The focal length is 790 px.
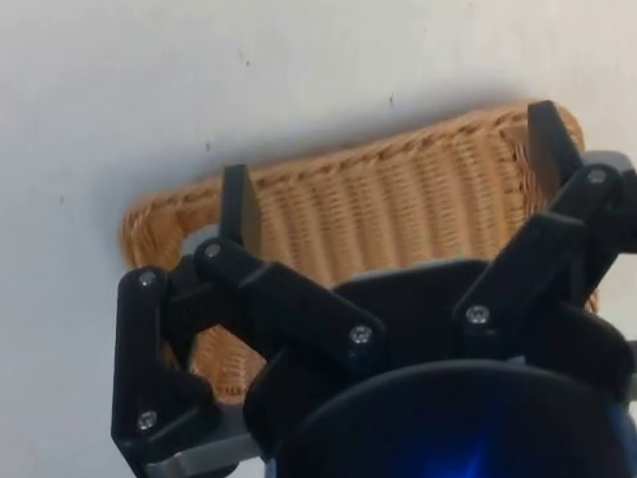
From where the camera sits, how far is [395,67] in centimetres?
50.9

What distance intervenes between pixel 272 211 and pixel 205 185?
83 millimetres

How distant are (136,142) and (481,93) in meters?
0.231

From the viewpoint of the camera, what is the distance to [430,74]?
512mm

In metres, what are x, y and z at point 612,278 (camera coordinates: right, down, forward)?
(0.223, 0.030, 0.612)

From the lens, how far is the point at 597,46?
50.2cm

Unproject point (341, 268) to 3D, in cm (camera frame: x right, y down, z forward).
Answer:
(1.8, 2.2, 59.3)

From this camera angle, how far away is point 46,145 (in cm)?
53.4

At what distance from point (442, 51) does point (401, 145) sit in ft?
0.231

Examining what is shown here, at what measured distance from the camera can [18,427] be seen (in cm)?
70.1

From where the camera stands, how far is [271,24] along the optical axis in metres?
0.489

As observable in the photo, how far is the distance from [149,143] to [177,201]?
2.56 inches

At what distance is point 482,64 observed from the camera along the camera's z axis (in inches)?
20.00

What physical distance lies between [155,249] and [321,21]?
184mm

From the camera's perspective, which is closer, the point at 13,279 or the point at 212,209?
the point at 212,209

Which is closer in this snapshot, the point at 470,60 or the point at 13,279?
the point at 470,60

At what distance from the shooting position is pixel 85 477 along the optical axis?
0.745 metres

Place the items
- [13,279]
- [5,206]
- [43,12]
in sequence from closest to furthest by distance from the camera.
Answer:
1. [43,12]
2. [5,206]
3. [13,279]

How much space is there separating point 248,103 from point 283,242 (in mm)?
109

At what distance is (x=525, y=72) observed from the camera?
0.512m

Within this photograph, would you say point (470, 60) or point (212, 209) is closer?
point (470, 60)

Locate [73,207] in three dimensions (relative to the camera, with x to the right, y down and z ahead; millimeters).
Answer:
(-176, -22, 565)

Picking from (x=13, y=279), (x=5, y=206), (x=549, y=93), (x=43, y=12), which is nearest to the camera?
(x=43, y=12)
